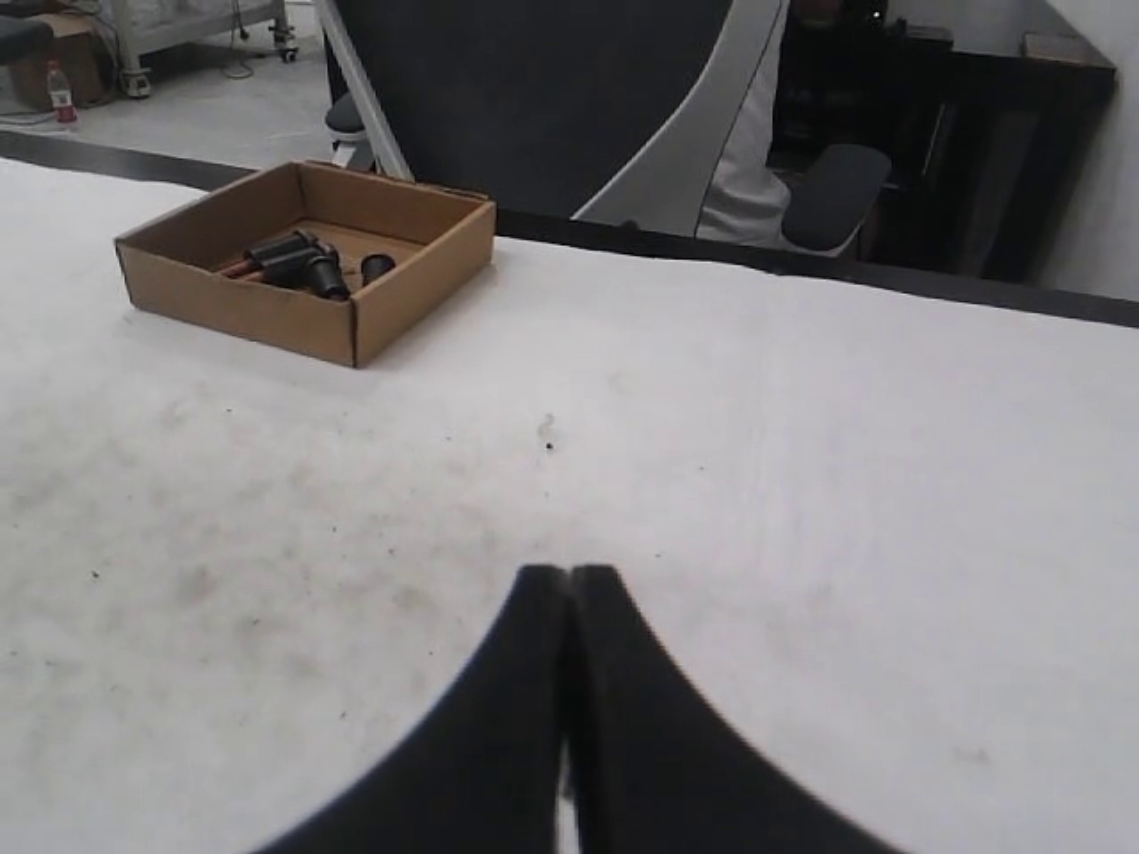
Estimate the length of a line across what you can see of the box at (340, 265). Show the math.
True size: about 17.7 cm
Edges: (139, 226), (458, 289)
Size in pixels = sqrt((458 - 139)^2 + (289 - 226)^2) = 325 px
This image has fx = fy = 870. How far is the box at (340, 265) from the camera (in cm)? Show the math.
Distance from the camera = focal length * true size / size in pixels = 870 * 17.7 / 325 = 47.4 cm
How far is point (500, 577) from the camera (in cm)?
33.4
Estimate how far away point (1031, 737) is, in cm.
28.8
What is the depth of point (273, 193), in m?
0.573
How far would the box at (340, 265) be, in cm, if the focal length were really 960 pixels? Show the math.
Distance from the camera = focal length * true size / size in pixels = 960 * 17.7 / 325 = 52.3 cm
